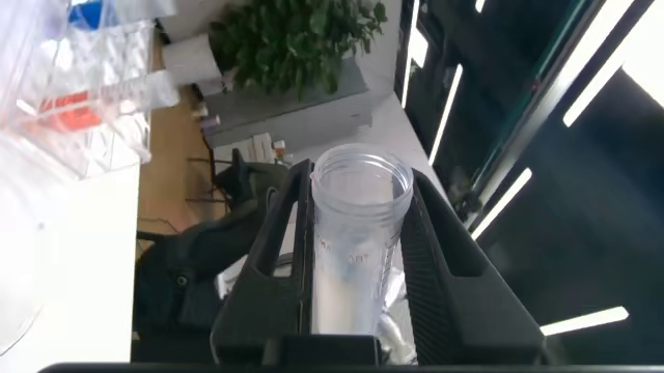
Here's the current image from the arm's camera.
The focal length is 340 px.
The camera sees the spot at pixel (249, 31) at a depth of 2.68 m.
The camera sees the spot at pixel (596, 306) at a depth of 3.68 m.
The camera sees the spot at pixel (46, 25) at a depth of 0.34 m.
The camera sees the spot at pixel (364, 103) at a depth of 3.45 m.
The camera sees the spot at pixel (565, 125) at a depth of 3.46 m.
